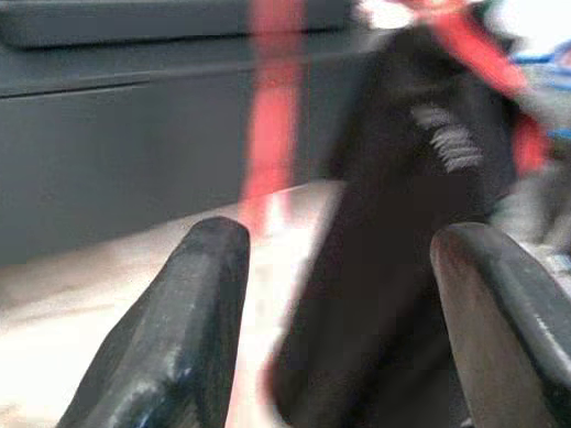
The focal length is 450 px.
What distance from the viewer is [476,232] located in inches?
3.38

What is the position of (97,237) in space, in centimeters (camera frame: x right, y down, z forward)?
(-37.7, 4.8, 92.3)

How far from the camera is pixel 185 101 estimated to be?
85.7 centimetres

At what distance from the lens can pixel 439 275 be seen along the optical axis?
97mm

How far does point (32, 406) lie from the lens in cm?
83.9

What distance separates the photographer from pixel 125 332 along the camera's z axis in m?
0.062

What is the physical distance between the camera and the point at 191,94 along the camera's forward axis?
855 mm

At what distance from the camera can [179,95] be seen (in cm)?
84.9

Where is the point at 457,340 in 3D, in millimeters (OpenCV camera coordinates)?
(34, 25, 86)

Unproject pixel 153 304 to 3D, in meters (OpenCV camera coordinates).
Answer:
(-0.019, 0.013, 0.065)

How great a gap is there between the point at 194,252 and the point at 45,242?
0.919 metres

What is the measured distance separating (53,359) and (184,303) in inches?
38.55

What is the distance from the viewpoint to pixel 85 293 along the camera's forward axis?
3.332ft

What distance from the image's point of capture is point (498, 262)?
0.074 meters
